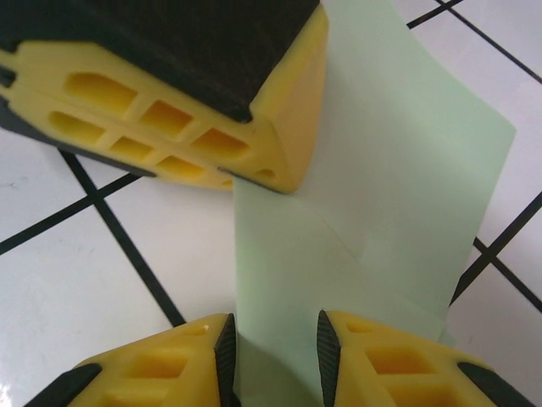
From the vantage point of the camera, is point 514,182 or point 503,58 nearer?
point 514,182

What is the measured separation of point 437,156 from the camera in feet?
0.453

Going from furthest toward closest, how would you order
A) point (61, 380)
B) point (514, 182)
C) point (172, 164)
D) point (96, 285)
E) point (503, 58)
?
point (503, 58) > point (514, 182) > point (96, 285) > point (172, 164) > point (61, 380)

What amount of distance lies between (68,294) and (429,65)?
17.7 centimetres

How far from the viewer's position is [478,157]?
14.0 centimetres

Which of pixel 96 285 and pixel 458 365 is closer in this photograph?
pixel 458 365

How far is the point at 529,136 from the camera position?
0.488ft

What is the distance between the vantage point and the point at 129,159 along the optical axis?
0.074 m

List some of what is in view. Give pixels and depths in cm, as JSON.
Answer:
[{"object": "paper", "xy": [381, 186], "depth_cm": 12.7}]

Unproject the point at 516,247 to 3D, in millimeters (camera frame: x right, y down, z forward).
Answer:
(92, 15, 125)

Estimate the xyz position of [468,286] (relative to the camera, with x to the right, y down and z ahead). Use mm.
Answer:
(69, 28, 116)

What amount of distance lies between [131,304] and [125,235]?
2.3 centimetres

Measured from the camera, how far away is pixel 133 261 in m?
0.106

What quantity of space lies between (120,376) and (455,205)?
0.124 metres

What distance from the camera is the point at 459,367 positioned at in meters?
0.061

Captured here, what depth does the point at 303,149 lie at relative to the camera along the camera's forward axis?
8.0 cm

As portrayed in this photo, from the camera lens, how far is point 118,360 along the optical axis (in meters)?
0.066

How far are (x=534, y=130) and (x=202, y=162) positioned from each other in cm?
15.8
